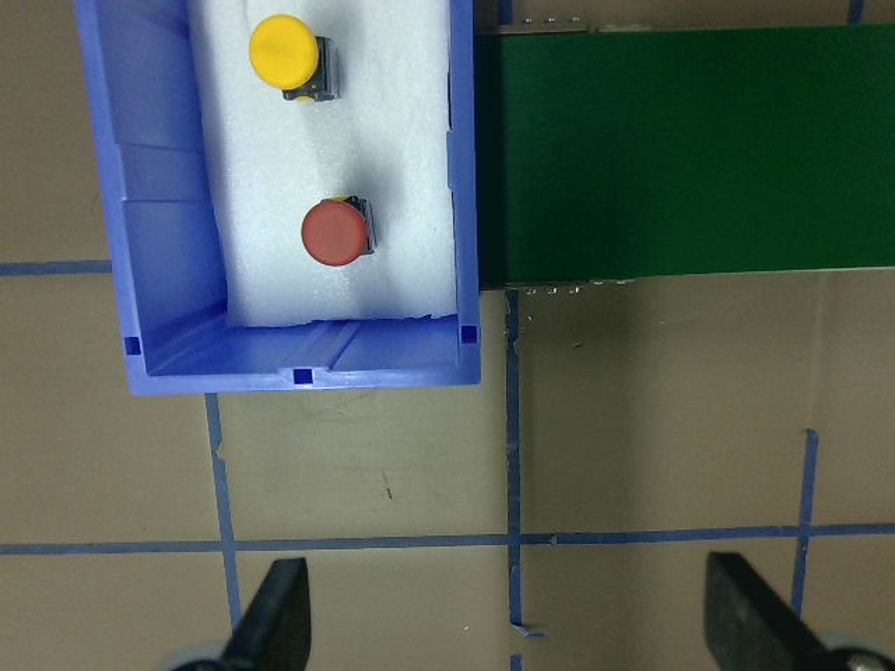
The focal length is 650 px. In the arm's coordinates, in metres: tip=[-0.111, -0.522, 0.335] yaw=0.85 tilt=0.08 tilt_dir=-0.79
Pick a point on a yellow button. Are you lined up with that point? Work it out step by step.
Yellow button: pixel (284, 55)
Where the gripper would land: (477, 369)
Offset right in the picture ≈ -0.103 m
Offset up in the picture ≈ 0.175 m
Picture right, in the arm's axes = (cos(yaw), sin(yaw)) = (cos(0.85), sin(0.85)) = (0.660, 0.751)
Picture up, in the arm's axes = (-sin(yaw), cos(yaw)) = (-0.751, 0.660)
Move = offset right × picture right + offset up × picture up = -0.103 × (0.660, 0.751) + 0.175 × (-0.751, 0.660) = (-0.199, 0.038) m
Goal = tip + move = (-0.111, -0.522) + (-0.199, 0.038) = (-0.310, -0.484) m
Length of the move = √((-0.199)² + 0.038²) = 0.203 m
Lined up (within 0.02 m)? 0.203 ≥ 0.02, so no
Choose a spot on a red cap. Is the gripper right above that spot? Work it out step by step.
Red cap: pixel (333, 229)
Where the gripper would land: (477, 369)
Offset right in the picture ≈ -0.081 m
Offset up in the picture ≈ 0.079 m
Picture right, in the arm's axes = (cos(yaw), sin(yaw)) = (cos(0.85), sin(0.85)) = (0.660, 0.751)
Picture up, in the arm's axes = (-sin(yaw), cos(yaw)) = (-0.751, 0.660)
Move = offset right × picture right + offset up × picture up = -0.081 × (0.660, 0.751) + 0.079 × (-0.751, 0.660) = (-0.113, -0.009) m
Goal = tip + move = (-0.111, -0.522) + (-0.113, -0.009) = (-0.224, -0.531) m
Length of the move = √((-0.113)² + (-0.009)²) = 0.113 m
Lined up (within 0.02 m)? 0.113 ≥ 0.02, so no
